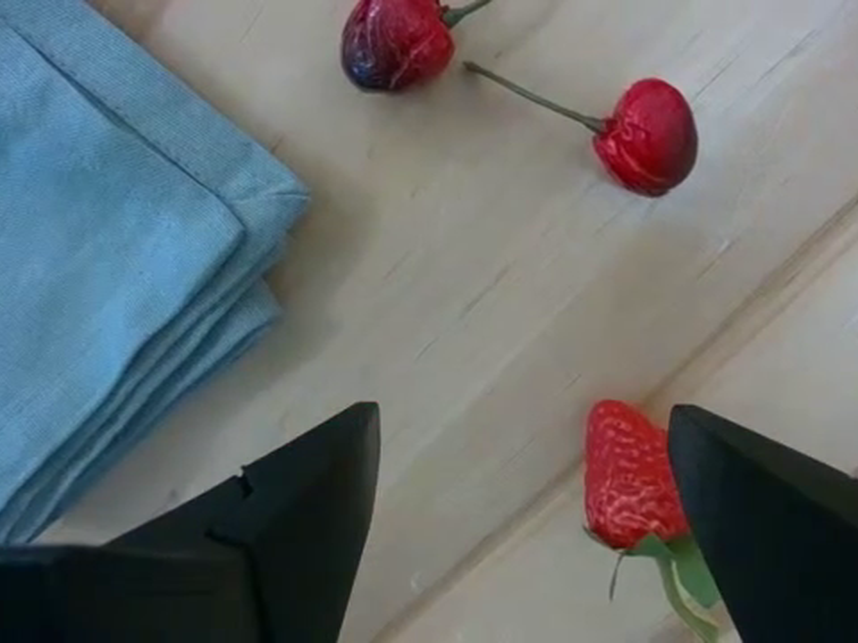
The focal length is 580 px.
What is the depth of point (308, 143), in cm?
13.2
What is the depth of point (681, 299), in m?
0.139
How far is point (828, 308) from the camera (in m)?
0.138
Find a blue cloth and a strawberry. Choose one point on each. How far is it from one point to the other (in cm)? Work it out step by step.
Blue cloth: at (97, 208), depth ≈ 12.7 cm
Strawberry: at (633, 506), depth ≈ 12.5 cm
Difference across the image ≈ 13.5 cm
Depth difference = 12.7 - 12.5 = 0.2 cm
Total distance = sqrt(difference across the image^2 + depth difference^2) = sqrt(13.5^2 + 0.2^2) = 13.5 cm
